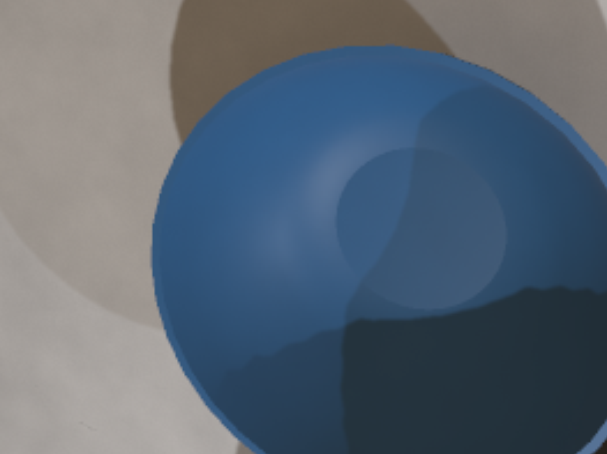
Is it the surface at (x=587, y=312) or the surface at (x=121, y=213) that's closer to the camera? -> The surface at (x=587, y=312).
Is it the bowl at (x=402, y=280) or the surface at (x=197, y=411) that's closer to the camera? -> The bowl at (x=402, y=280).
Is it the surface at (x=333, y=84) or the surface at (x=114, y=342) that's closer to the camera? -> The surface at (x=333, y=84).
